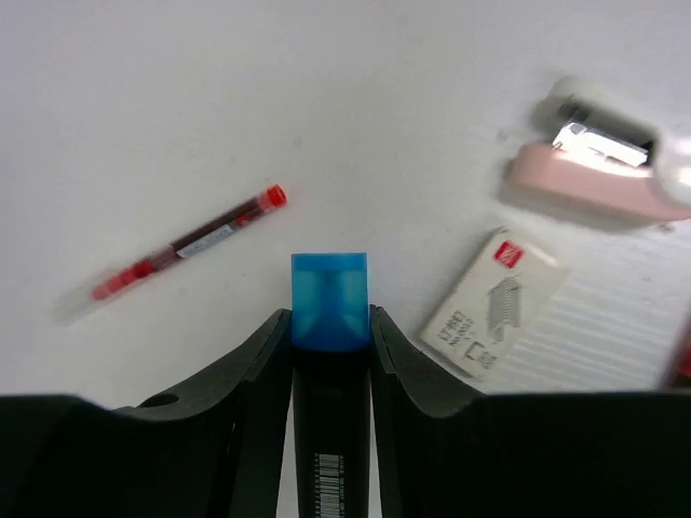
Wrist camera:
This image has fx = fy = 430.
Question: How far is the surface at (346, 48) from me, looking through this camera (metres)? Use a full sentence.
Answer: The distance from the camera to the surface at (346, 48) is 0.191m.

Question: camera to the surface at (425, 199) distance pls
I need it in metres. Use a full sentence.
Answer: The estimated depth of the surface at (425, 199) from the camera is 0.183m.

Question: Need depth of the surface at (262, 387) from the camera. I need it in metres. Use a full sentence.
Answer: The distance from the camera to the surface at (262, 387) is 0.085m.

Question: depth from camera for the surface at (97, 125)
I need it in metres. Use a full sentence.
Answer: The surface at (97, 125) sits 0.221m from the camera.

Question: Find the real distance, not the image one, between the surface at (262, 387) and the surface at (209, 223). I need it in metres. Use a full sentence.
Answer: The surface at (262, 387) and the surface at (209, 223) are 0.130m apart.

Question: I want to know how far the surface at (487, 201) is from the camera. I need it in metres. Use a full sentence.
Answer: The camera's distance to the surface at (487, 201) comes out to 0.177m.

